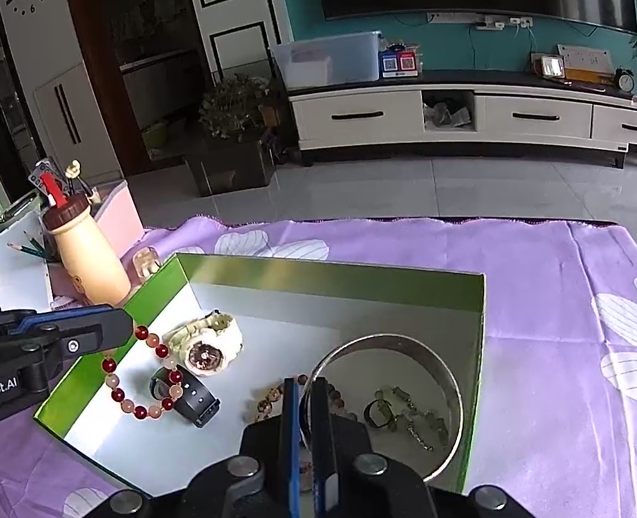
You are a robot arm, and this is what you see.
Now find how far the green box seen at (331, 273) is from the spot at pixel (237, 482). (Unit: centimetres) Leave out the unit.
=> 23
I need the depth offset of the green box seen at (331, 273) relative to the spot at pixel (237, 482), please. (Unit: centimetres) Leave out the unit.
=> 23
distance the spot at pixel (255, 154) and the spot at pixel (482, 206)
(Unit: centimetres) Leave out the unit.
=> 100
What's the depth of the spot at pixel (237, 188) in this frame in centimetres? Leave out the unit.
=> 181
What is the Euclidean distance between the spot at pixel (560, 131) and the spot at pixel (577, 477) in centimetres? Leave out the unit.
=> 178
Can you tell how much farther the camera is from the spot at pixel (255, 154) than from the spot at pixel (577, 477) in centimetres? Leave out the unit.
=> 152
